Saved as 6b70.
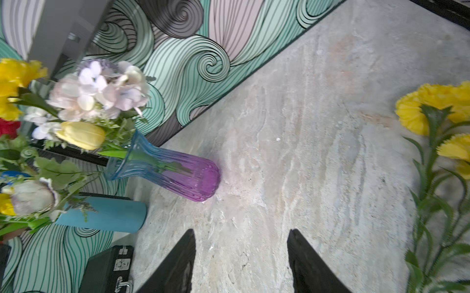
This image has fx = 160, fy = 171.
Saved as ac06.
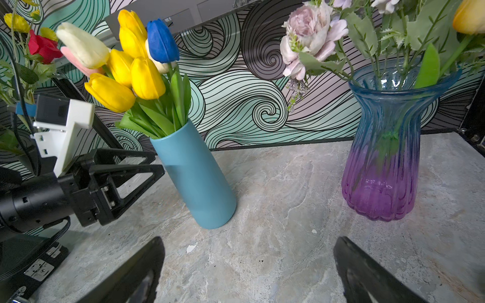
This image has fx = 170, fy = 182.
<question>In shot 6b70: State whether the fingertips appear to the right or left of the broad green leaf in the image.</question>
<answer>Left</answer>
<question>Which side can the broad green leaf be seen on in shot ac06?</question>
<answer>Right</answer>
